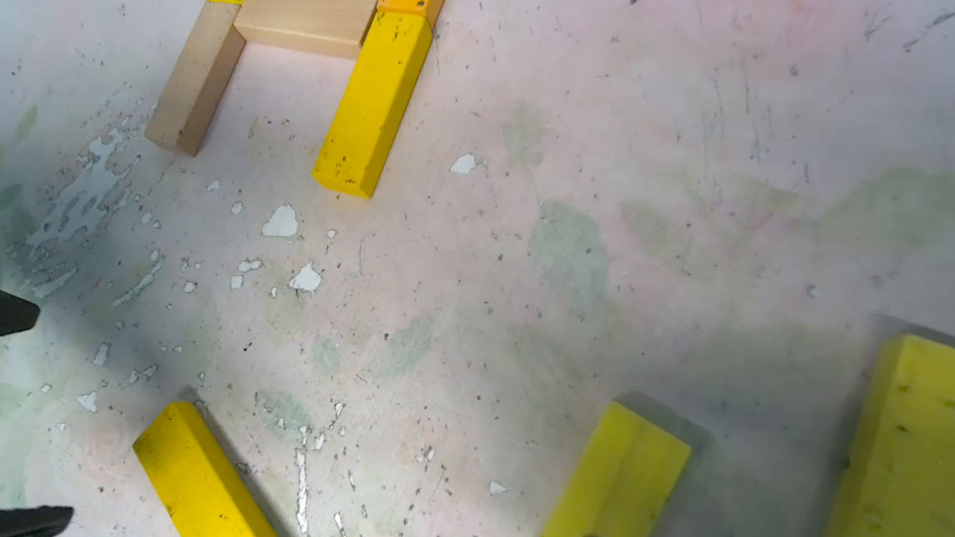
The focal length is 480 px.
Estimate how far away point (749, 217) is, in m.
0.189
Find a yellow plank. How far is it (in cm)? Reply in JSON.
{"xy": [219, 518], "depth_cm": 20.9}
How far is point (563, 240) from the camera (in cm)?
20.8
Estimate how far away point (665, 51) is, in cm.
21.6
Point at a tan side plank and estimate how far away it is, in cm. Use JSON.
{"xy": [289, 15], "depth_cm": 27.4}
